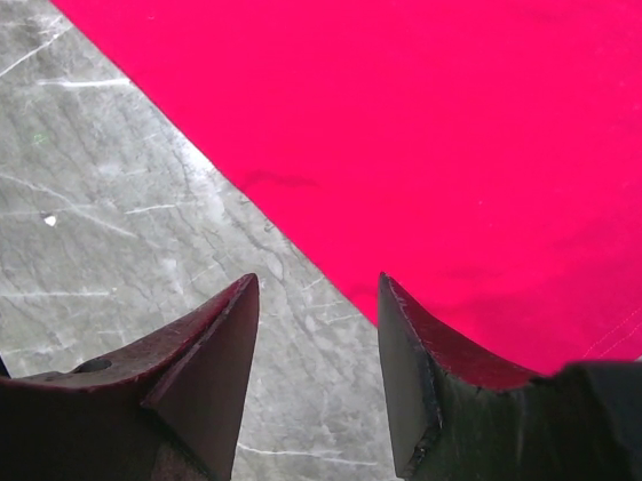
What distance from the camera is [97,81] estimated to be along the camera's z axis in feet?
0.866

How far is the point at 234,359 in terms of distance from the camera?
11.5cm

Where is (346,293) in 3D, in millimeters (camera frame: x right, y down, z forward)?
(14, 30, 259)

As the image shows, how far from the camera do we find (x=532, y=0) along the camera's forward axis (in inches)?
9.10

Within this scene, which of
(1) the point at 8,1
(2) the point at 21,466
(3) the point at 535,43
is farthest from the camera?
(1) the point at 8,1

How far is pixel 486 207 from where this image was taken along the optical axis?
0.246 metres

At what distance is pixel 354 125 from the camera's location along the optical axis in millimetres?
249

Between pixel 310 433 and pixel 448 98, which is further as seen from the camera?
pixel 310 433

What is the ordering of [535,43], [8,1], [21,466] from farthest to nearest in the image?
1. [8,1]
2. [535,43]
3. [21,466]

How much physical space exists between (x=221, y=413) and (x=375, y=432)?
0.188 metres

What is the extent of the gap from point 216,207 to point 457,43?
0.162 metres

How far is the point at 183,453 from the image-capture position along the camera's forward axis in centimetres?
8.0

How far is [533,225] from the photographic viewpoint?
0.244 m

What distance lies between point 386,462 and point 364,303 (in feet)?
0.322

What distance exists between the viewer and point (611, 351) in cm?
24.6

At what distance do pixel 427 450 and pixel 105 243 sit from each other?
253 mm

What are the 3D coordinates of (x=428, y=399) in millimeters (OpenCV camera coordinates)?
(17, 25, 71)

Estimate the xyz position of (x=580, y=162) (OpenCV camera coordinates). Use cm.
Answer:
(14.0, -4.2, 23.7)

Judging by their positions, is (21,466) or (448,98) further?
(448,98)

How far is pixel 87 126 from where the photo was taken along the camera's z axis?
0.878 feet

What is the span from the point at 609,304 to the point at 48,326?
1.091 feet

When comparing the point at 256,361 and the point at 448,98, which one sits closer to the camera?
the point at 448,98
